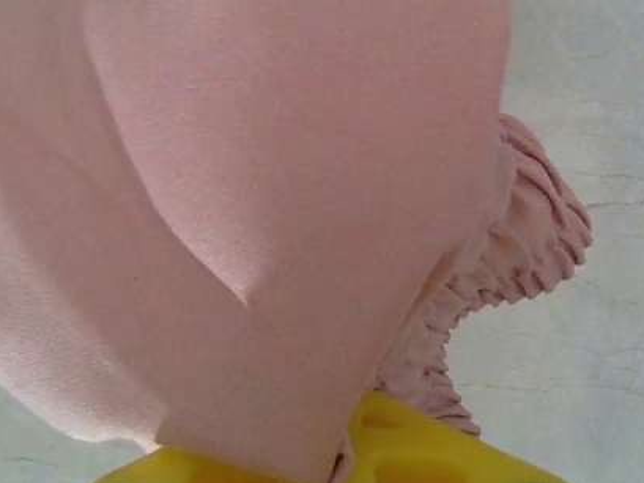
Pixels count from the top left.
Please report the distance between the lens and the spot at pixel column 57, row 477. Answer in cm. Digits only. 23.4
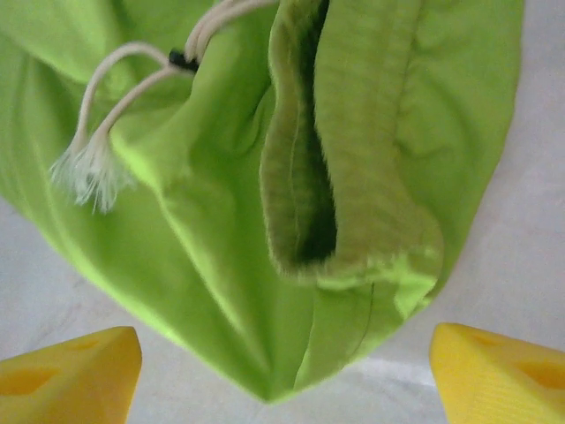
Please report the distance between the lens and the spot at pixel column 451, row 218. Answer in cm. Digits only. 17.3
